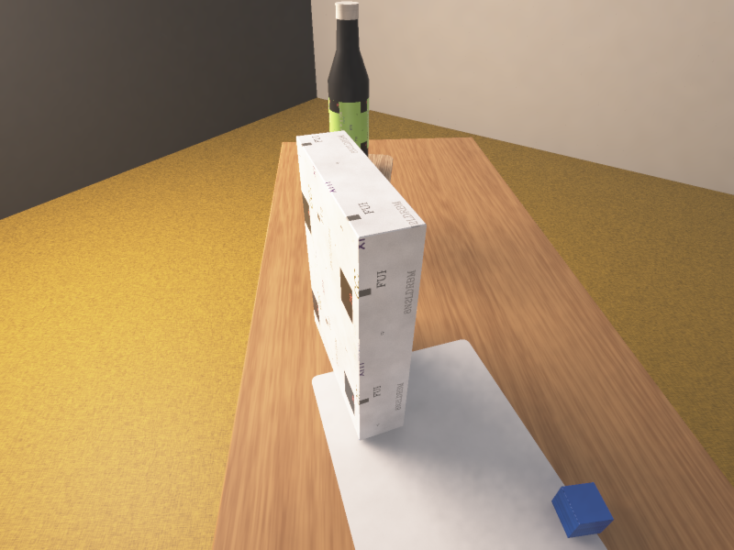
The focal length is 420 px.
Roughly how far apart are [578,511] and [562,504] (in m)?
0.018

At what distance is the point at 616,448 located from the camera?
0.457 meters

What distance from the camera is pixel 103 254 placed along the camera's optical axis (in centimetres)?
214.6

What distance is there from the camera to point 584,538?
0.388 m

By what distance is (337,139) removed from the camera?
0.422 m

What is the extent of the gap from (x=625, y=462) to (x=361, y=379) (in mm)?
304

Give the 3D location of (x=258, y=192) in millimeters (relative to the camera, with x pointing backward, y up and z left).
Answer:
(-2673, 534, 700)

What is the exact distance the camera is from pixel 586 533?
1.271 feet

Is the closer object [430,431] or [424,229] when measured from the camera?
[424,229]

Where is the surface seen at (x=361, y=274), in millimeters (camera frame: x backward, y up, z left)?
(-309, 0, 4)

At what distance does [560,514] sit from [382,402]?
0.198 metres

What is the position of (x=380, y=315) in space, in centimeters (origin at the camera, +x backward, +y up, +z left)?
(-34.5, -3.4, -1.1)

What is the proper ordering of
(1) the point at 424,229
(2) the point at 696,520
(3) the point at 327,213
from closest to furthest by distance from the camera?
1. (1) the point at 424,229
2. (3) the point at 327,213
3. (2) the point at 696,520

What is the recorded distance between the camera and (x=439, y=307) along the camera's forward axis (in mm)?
627

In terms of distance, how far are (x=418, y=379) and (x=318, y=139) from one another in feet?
1.018

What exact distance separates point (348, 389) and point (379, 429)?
0.057 metres

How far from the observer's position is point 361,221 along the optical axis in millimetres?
304

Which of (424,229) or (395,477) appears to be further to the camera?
(395,477)

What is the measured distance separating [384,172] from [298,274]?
0.218 meters

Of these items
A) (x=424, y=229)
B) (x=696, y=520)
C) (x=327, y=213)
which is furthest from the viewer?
(x=696, y=520)

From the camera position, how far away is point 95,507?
1206mm

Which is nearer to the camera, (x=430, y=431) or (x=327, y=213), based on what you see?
(x=327, y=213)

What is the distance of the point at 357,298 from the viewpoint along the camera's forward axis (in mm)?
328
